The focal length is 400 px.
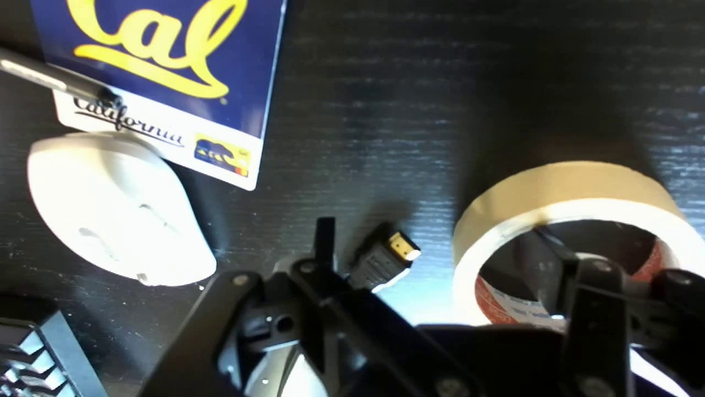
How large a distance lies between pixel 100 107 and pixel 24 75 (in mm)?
27

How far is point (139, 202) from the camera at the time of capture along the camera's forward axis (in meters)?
0.178

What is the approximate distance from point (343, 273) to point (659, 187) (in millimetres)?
149

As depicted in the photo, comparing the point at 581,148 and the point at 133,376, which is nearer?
the point at 581,148

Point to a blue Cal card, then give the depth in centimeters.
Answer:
[166, 78], 16.3 centimeters

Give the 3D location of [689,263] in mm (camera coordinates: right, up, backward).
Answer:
(129, -25, -157)

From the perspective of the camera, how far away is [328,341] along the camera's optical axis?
0.319ft

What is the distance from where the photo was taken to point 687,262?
157 mm

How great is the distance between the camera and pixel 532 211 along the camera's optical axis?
5.97 inches

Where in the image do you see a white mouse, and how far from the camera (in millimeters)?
[110, 204], 175 millimeters

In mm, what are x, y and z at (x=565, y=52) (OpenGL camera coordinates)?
(71, 50, -137)

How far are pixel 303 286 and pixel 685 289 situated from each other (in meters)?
0.104

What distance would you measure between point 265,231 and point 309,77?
0.090 metres

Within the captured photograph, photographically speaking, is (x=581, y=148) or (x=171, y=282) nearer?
(x=581, y=148)

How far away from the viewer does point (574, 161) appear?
16.1 centimetres

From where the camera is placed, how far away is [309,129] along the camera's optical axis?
0.170 metres

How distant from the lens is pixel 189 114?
0.172 meters

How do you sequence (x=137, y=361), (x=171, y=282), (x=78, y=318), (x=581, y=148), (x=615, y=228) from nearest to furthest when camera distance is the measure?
(x=581, y=148), (x=615, y=228), (x=171, y=282), (x=78, y=318), (x=137, y=361)

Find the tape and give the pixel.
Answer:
(578, 184)

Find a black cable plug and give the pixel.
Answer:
(383,261)

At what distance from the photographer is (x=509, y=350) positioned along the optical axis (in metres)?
0.090
